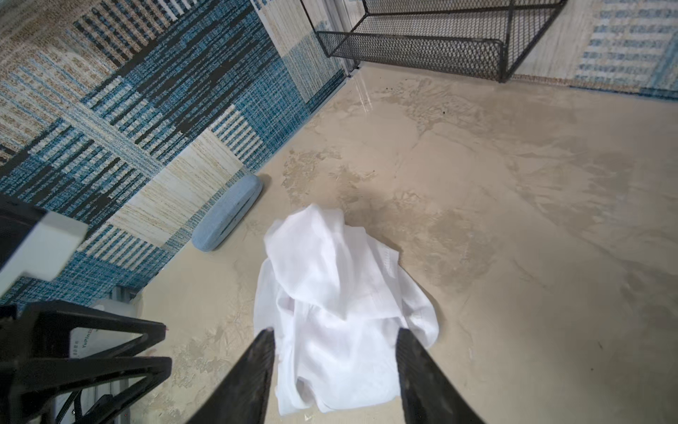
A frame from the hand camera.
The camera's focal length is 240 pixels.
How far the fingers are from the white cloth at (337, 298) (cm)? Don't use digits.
Twelve centimetres
